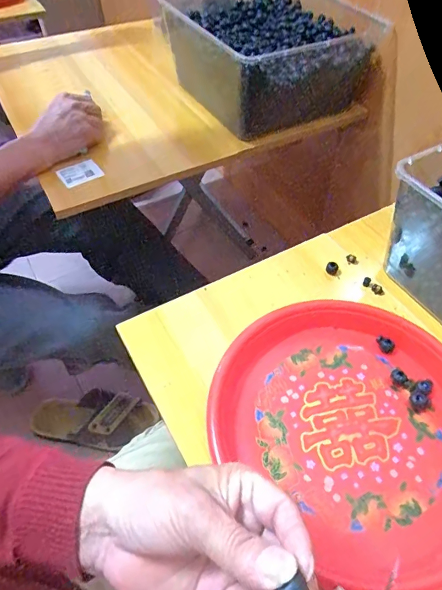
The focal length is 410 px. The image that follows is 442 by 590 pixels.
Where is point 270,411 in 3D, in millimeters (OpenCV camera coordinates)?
(48, 112, 397)

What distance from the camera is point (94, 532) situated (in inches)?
10.05

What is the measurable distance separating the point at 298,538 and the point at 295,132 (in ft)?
2.327

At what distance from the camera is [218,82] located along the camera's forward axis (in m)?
0.707

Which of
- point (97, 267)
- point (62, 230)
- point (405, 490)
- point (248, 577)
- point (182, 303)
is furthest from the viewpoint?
point (97, 267)

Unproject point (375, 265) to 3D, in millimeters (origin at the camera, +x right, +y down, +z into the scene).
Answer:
(197, -38, 519)

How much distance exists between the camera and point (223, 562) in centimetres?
21.5

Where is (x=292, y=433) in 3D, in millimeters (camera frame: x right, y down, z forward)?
(67, 128, 385)

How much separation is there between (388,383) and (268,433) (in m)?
0.134

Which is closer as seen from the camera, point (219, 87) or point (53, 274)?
point (219, 87)

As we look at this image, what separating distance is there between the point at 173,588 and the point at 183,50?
2.677ft

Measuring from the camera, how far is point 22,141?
2.049 ft

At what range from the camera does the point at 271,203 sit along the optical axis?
111.1cm

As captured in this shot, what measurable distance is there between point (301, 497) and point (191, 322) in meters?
0.225

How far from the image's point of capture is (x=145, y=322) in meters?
0.475

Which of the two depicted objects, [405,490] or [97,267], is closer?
[405,490]

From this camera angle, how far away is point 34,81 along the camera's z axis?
998 millimetres

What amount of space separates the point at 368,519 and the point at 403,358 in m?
0.162

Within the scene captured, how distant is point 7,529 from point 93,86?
105.0 cm

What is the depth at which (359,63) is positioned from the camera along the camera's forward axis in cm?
70.8

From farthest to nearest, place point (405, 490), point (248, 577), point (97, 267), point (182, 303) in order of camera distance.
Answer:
1. point (97, 267)
2. point (182, 303)
3. point (405, 490)
4. point (248, 577)

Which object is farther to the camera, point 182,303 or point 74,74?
point 74,74

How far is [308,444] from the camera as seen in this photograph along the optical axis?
378 mm
